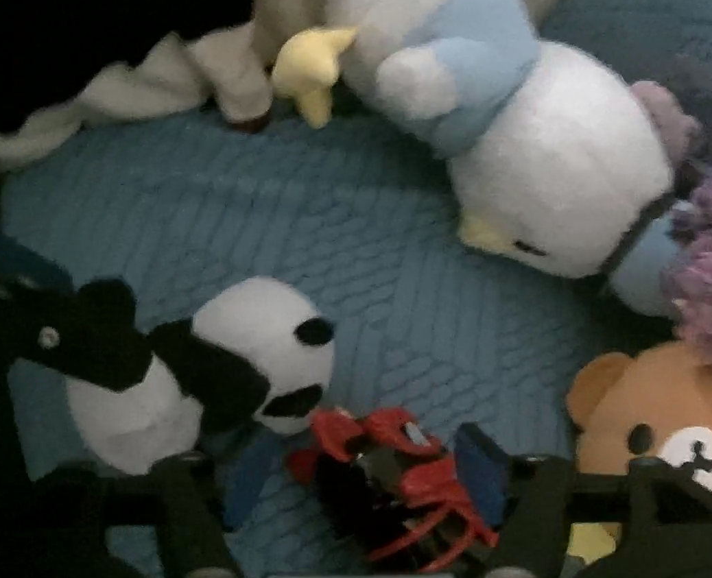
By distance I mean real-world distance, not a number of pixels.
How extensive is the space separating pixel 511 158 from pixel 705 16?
0.574 feet

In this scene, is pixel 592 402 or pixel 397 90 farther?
pixel 592 402

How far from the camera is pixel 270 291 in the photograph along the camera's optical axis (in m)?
0.193

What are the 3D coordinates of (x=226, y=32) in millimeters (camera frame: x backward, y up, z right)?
(-236, 134, -67)

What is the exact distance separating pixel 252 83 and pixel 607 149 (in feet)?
0.616

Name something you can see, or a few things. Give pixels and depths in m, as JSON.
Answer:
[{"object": "black-and-red toy", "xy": [396, 492], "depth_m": 0.169}]

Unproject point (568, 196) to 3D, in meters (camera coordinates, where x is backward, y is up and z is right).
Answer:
(-0.219, 0.043, 0.098)

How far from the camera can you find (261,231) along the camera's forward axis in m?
0.262

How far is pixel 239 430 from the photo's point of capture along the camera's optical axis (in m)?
0.189

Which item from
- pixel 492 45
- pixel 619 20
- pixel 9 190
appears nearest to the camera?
pixel 492 45

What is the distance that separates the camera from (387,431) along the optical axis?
18.2 centimetres

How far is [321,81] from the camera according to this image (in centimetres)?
21.0

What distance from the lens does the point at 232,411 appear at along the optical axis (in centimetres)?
17.7

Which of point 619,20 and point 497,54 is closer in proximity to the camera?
point 497,54

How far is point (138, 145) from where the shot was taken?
26.5 cm

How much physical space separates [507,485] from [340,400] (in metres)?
0.149

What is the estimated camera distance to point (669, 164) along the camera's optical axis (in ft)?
0.746

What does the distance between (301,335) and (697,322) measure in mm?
157
